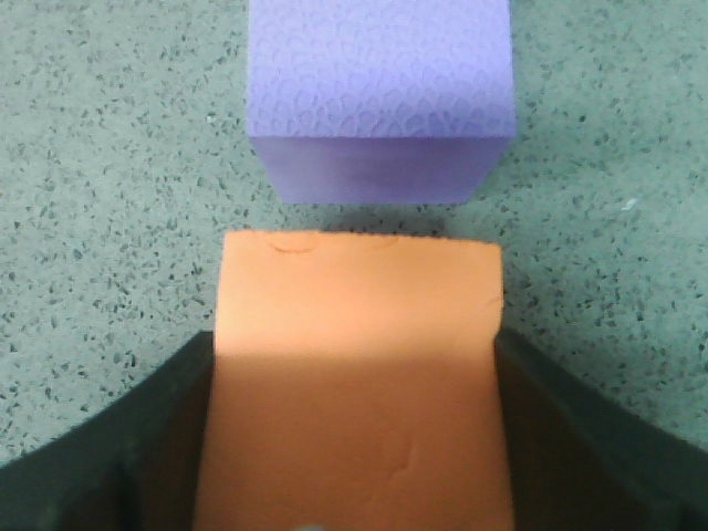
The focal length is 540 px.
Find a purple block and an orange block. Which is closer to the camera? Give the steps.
Purple block: pixel (382, 99), depth: about 12.5 cm
Orange block: pixel (355, 409), depth: about 10.5 cm
Depths: 10.5 < 12.5
Closer to the camera: orange block
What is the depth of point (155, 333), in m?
0.175
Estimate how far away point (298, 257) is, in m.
0.114
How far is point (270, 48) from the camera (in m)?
0.128
